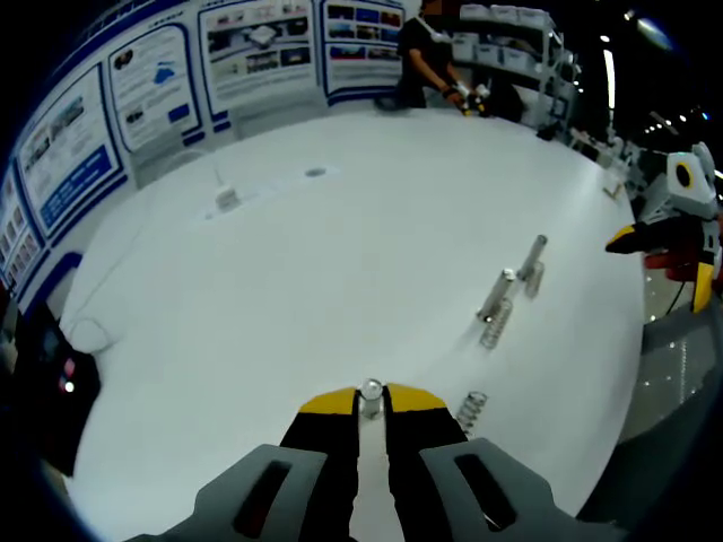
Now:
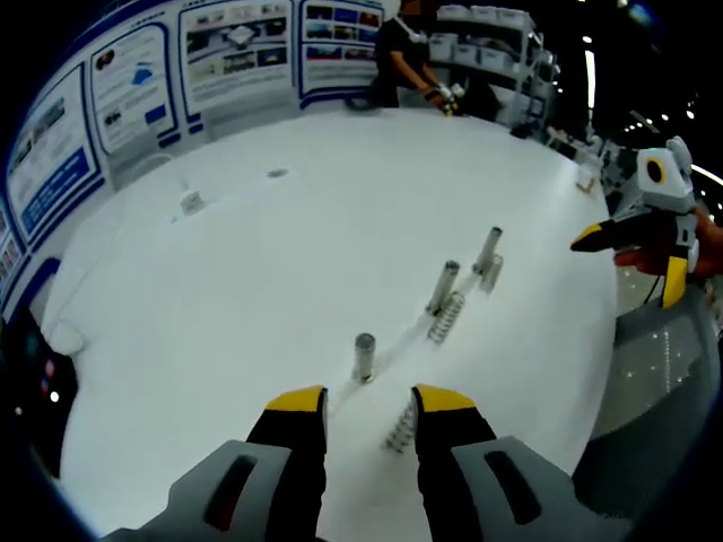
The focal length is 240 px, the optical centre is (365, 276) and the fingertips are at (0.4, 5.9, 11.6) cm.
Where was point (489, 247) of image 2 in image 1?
[534, 255]
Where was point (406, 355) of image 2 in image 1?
[459, 360]
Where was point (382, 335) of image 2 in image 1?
[434, 340]
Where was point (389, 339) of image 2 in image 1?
[442, 344]
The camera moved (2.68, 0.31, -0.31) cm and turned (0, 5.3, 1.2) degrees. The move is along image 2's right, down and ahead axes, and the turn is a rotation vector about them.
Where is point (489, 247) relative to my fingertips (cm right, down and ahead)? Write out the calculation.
In image 1: (534, 255)
Lens distortion: too large to triangulate
Estimated depth ≈ 21.9 cm
Right of the camera ≈ 12.6 cm
Down from the camera ≈ -2.9 cm
Offset = (right, down, depth) - fingertips = (12.6, -2.9, 21.9) - (0.4, 5.9, 11.6) = (12.2, -8.8, 10.3) cm
Between the fingers? no
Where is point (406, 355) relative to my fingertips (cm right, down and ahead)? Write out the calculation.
In image 1: (459, 360)
Lens distortion: too large to triangulate
Estimated depth ≈ 18.2 cm
Right of the camera ≈ 3.3 cm
Down from the camera ≈ 6.3 cm
Offset = (right, down, depth) - fingertips = (3.3, 6.3, 18.2) - (0.4, 5.9, 11.6) = (2.9, 0.4, 6.6) cm
Between the fingers? no
